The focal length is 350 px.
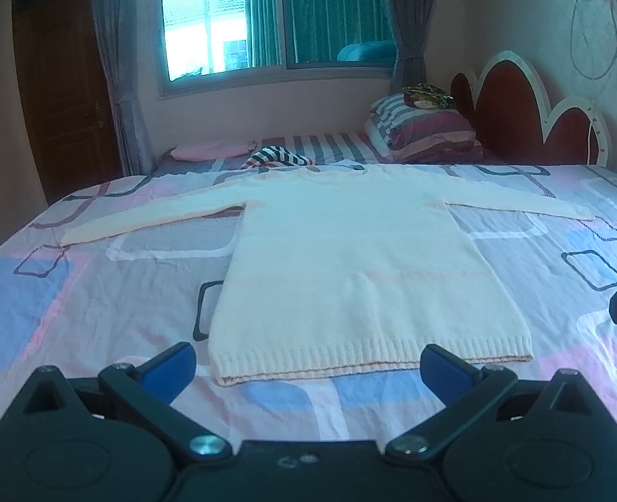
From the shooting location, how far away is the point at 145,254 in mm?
507

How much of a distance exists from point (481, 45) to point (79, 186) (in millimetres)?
2980

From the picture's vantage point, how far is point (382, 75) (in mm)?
2052

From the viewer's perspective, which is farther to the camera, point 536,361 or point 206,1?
point 206,1

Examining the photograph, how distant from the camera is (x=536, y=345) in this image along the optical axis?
31.9 centimetres

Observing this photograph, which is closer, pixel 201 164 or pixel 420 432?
pixel 420 432

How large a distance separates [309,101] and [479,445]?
2.292 m

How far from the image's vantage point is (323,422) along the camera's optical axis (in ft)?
0.876

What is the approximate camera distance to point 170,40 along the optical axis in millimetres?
1916

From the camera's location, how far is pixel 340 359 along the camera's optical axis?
0.322 m

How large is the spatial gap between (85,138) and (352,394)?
2556 mm

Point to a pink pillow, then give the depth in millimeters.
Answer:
[209,150], 1947 millimeters

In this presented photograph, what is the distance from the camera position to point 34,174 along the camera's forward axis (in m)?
2.069

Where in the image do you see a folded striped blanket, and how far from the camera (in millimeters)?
[424, 134], 1575 millimeters

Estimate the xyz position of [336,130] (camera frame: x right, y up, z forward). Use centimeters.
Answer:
(18.5, 81.3, 220.9)

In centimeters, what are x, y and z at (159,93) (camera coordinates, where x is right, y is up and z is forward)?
(-100.6, 108.0, 200.3)

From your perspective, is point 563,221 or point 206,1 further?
point 206,1

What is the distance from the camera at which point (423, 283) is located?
1.391ft

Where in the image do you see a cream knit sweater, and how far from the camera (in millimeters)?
(356,269), 450 millimeters

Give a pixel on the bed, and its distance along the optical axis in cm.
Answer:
(596, 247), 48.0 cm

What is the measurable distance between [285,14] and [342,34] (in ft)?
1.361
